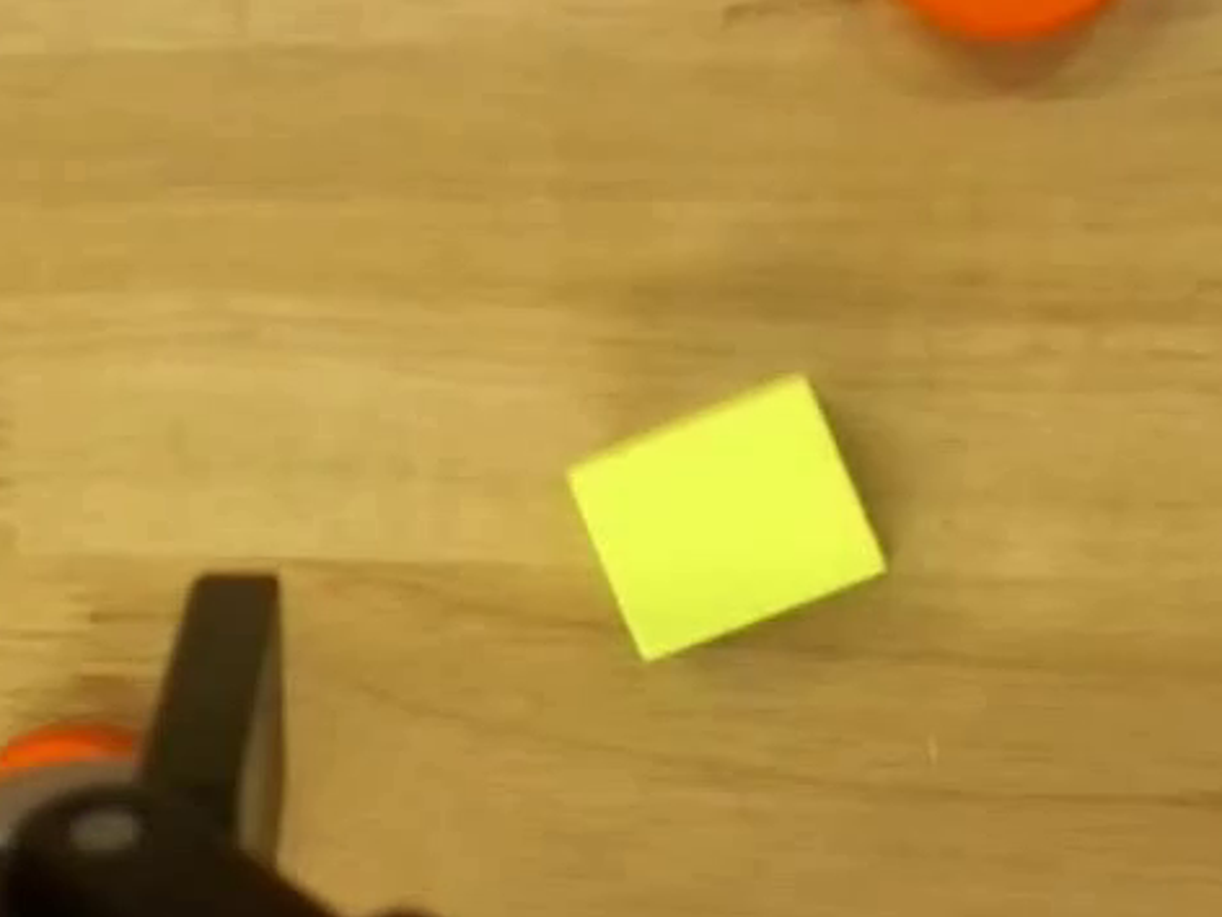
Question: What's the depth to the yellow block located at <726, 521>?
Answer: Its depth is about 24.4 centimetres.

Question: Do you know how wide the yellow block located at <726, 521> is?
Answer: About 3.3 centimetres, judging by the image.

